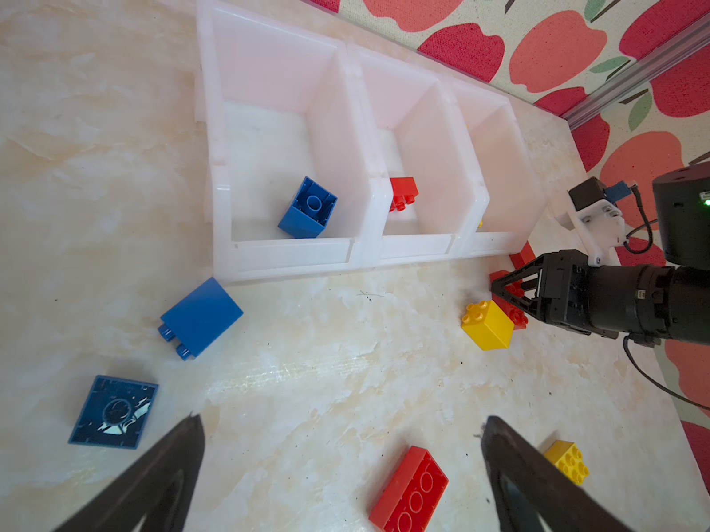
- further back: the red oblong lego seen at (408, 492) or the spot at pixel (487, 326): the spot at pixel (487, 326)
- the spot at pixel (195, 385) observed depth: 20.3 centimetres
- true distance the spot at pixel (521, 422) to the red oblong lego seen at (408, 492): 18.3 centimetres
